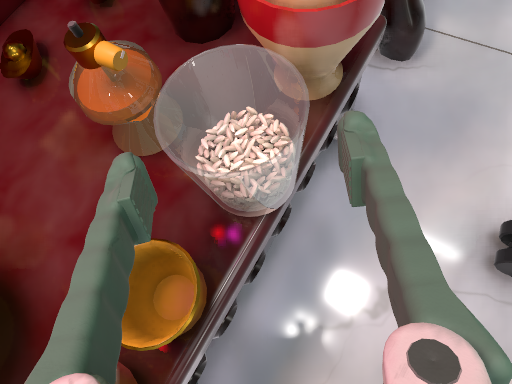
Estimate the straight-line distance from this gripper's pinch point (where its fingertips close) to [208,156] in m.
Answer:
0.050

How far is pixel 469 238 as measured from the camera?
35.4cm

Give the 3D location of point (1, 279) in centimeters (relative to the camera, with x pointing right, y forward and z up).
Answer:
(-18.3, 24.4, -6.3)

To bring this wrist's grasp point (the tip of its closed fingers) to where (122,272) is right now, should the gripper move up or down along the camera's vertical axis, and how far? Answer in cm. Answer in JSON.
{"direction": "down", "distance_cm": 4.5}

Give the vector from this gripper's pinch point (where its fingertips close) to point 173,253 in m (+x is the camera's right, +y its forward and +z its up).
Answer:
(-0.042, 0.027, -0.052)

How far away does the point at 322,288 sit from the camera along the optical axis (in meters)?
0.353

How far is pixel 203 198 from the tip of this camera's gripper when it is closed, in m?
0.081

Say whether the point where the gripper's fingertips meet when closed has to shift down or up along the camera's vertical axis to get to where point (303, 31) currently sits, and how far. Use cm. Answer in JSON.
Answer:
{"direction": "up", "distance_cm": 7.1}

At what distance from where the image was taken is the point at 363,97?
16.92 inches

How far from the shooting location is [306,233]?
0.376 meters

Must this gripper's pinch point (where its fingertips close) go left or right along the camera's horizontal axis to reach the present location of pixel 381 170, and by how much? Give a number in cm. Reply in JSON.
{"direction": "right", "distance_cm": 5.4}

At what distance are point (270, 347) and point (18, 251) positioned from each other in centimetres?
23.7

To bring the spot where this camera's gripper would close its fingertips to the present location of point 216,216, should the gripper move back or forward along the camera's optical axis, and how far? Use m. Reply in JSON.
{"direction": "forward", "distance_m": 0.066}

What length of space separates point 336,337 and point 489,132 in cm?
29.1

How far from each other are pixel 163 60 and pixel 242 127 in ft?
0.414

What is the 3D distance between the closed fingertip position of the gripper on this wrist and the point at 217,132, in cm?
6.0

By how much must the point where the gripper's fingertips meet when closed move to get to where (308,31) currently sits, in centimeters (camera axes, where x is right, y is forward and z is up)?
(3.5, 0.6, 7.0)

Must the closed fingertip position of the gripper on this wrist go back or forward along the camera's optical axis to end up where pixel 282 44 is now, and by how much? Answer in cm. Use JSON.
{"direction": "forward", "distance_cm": 2.1}

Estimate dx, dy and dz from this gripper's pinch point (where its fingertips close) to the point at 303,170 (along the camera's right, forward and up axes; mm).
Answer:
(42, 78, 0)

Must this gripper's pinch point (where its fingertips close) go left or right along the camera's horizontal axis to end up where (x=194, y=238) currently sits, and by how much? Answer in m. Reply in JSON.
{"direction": "left", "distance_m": 0.036}
